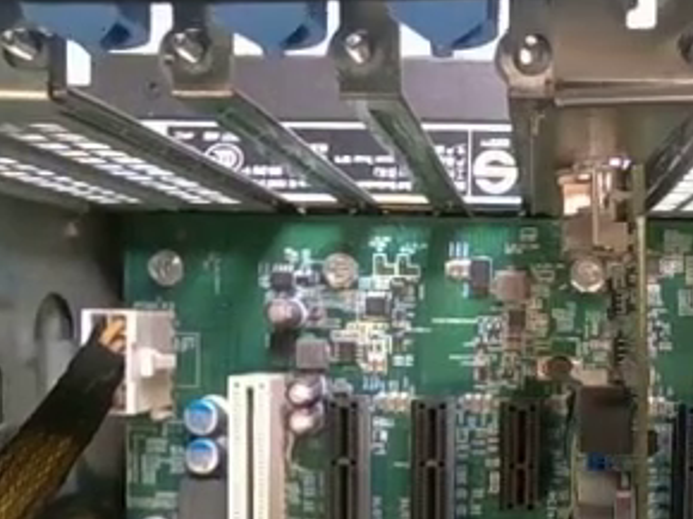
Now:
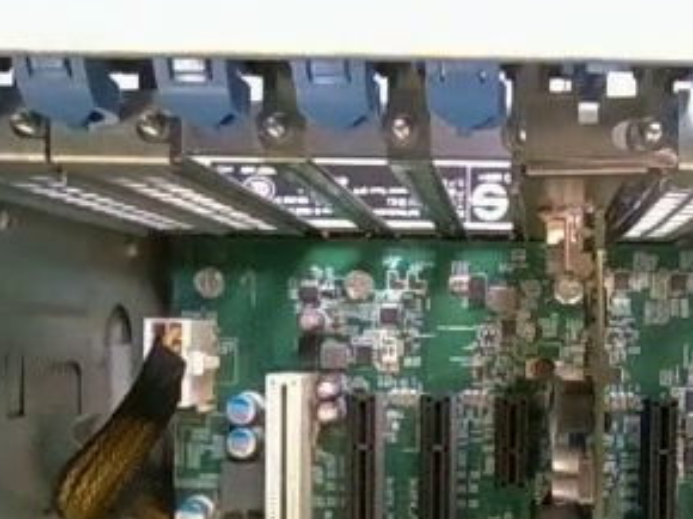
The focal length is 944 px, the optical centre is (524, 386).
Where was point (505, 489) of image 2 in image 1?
[512, 510]
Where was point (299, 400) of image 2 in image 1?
[269, 406]
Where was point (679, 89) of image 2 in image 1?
out of view
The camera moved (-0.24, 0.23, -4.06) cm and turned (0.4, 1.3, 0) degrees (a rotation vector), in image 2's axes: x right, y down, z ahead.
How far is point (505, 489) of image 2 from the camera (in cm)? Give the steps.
Match in image 1: (512, 510)
Lens distortion: small
With the camera's turn undone = (512, 510) rotated by (-0.4, -1.3, 0) degrees = (491, 517)
Disparity in y = 517 − 489 = 28 px
Pixels from centre = 517 − 386 = 131 px
Depth = (focal length × move down − pixels from centre × move ahead) ÷ disparity = (944 × 0.23 − 131 × (-4.06)) ÷ 28 = (217.12 − (-531.86)) ÷ 28 = 748.98 ÷ 28 = 26.7 cm
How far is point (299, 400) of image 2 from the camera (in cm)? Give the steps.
Match in image 1: (269, 406)
Lens distortion: small
With the camera's turn undone = (269, 406) rotated by (-0.4, -1.3, 0) degrees = (246, 413)
Disparity in x = 246 − 299 = -53 px
Pixels from centre = 246 − 524 = -278 px
Depth = (focal length × move right − pixels from centre × move ahead) ÷ disparity = (944 × (-0.24) − (-278) × (-4.06)) ÷ (-53) = (-226.56 − 1128.68) ÷ (-53) = -1355.24 ÷ (-53) = 25.6 cm
